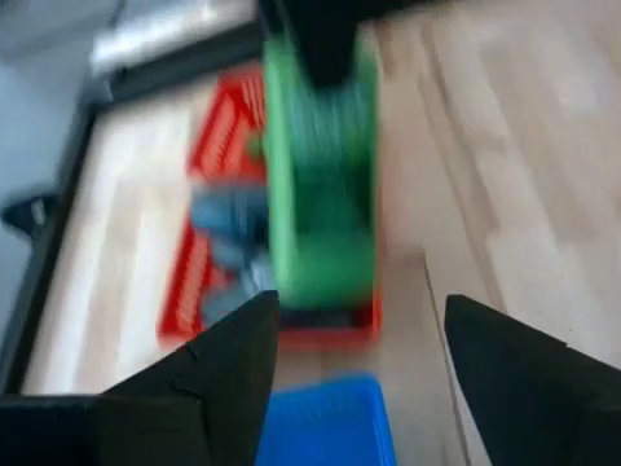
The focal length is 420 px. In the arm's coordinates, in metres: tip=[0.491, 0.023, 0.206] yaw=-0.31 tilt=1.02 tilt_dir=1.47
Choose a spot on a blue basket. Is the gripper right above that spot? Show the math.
Blue basket: pixel (325, 425)
Going straight down, the gripper lands at: (438, 439)
Offset right in the image: about -0.068 m
Offset up in the image: about 0.012 m
Image right, in the arm's axes = (cos(yaw), sin(yaw)) = (cos(-0.31), sin(-0.31)) = (0.952, -0.305)
Image up, in the arm's axes = (-sin(yaw), cos(yaw)) = (0.305, 0.952)
Move = offset right * image right + offset up * image up = -0.068 * (0.952, -0.305) + 0.012 * (0.305, 0.952) = (-0.061, 0.032) m
Goal = tip + move = (0.491, 0.023) + (-0.061, 0.032) = (0.430, 0.055) m
Length of the move = sqrt((-0.061)^2 + 0.032^2) = 0.069 m
Lined up (within 0.02 m)? 0.069 >= 0.02, so no
